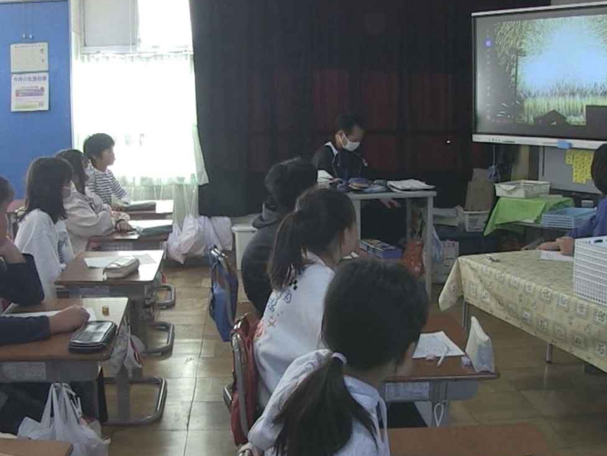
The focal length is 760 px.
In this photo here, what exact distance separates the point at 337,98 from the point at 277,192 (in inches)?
127

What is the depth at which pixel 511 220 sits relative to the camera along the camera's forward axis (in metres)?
5.10

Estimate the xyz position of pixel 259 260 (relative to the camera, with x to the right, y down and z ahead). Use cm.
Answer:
(-16, 12, 276)

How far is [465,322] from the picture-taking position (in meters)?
3.56

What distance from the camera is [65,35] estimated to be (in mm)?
5617

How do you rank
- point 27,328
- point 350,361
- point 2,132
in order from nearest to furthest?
point 350,361, point 27,328, point 2,132

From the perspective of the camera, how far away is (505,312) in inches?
125

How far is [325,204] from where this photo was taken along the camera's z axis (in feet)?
7.29

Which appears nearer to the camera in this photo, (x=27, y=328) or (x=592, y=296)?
(x=27, y=328)

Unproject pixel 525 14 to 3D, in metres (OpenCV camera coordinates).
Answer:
(1.51, -1.45, 5.21)

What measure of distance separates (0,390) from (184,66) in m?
4.15

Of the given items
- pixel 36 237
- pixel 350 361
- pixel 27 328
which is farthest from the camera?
pixel 36 237

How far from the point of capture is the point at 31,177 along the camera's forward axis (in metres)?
3.29

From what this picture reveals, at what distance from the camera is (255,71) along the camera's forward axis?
5.98 meters

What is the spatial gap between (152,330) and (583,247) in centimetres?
275

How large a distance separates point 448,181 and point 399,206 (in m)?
0.75

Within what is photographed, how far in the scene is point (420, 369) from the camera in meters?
2.09

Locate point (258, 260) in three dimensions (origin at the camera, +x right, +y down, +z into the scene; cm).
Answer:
(-17, 12, 276)

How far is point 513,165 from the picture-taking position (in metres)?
6.17

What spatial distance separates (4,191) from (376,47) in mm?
4218

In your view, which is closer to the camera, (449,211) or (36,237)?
(36,237)

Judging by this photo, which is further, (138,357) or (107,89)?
(107,89)

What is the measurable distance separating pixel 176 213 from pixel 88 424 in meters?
3.93
